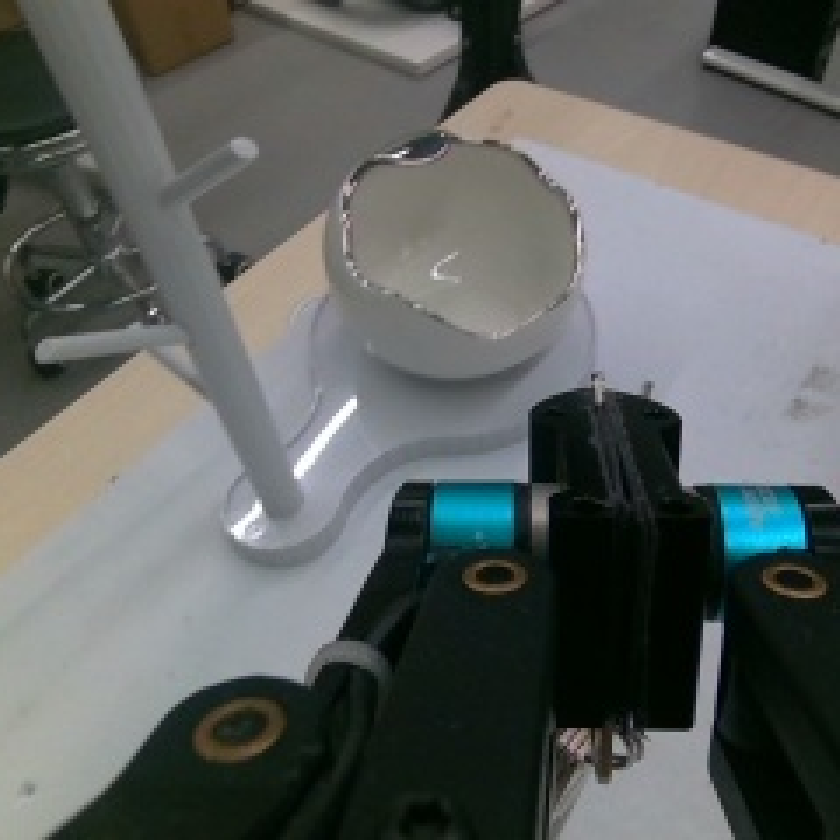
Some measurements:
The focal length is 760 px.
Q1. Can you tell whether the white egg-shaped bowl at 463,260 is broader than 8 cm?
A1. yes

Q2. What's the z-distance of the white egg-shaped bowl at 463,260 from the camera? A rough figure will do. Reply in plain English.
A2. The camera is separated from the white egg-shaped bowl at 463,260 by 44 cm.

